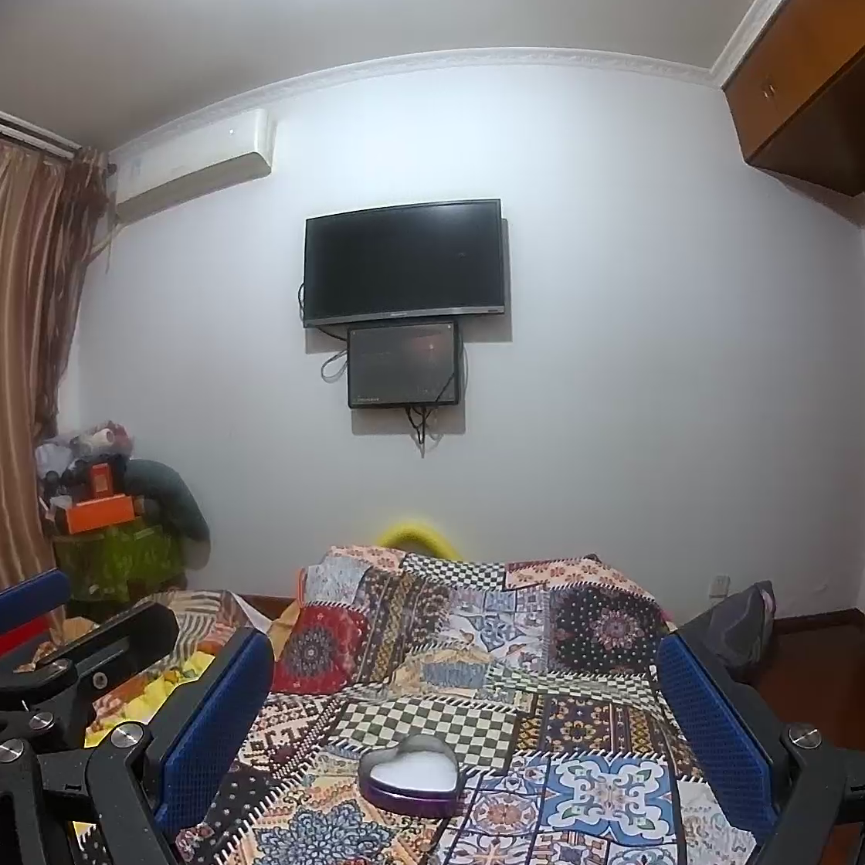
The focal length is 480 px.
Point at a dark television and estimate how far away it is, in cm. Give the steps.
Location: (396, 364)
Endpoints: (347, 367), (460, 363)
Size in the image = √((460 − 347)² + (367 − 363)²) = 113 px
Physical size ≈ 39.8 cm
Distance = focal length × physical size ÷ size in the image = 480 × 39.8 ÷ 113 = 169.1 cm
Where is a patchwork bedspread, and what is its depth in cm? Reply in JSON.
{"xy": [589, 856], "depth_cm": 30.1}
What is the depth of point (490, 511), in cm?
174.6
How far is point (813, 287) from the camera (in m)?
1.42
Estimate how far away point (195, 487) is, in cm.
183.6
